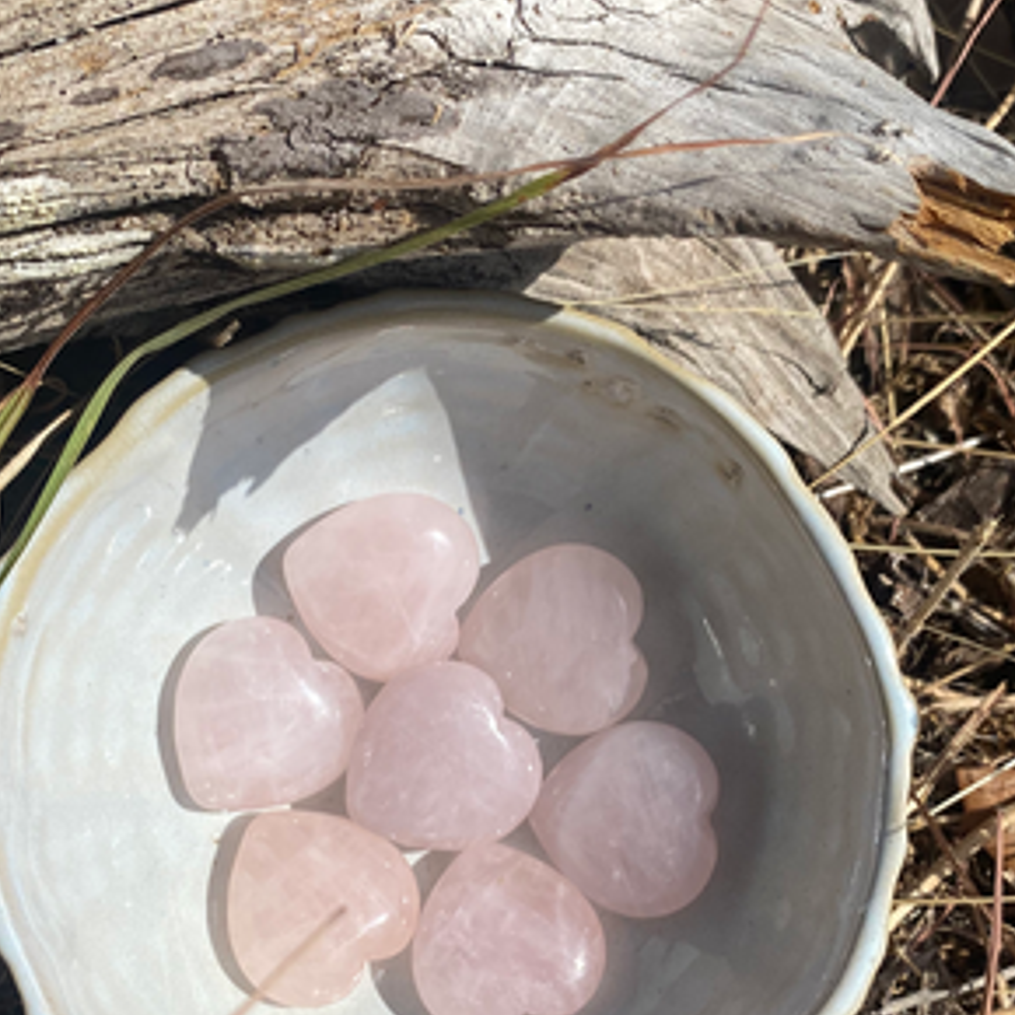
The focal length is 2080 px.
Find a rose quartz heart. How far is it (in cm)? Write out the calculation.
Location: (383, 582)
Edge pixels: (306, 624), (474, 537)
Size in pixels = √((474 - 306)² + (624 - 537)²) = 189 px
Actual size ≈ 3.1 cm
Distance = focal length · actual size / size in pixels = 2080 · 3.1 / 189 = 34.1 cm
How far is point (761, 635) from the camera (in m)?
0.34
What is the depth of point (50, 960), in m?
0.32
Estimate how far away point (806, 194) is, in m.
0.29
